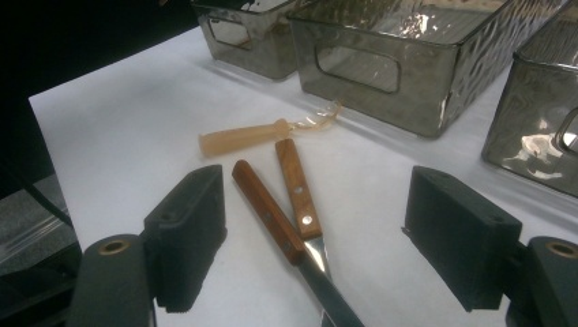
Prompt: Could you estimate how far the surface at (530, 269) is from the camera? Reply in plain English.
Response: It's roughly 6 cm from the lens.

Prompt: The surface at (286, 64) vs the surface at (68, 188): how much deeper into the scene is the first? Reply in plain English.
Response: Looks like 7 cm.

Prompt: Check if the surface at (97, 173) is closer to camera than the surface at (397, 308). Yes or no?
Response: No

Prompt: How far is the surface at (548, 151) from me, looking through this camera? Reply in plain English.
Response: Its depth is about 17 cm.

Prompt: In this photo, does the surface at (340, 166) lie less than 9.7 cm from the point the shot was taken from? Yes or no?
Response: No

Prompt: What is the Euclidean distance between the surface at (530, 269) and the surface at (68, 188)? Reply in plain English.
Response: Somewhere around 32 cm.

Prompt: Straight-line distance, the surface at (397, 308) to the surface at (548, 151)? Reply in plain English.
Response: It's about 12 cm.

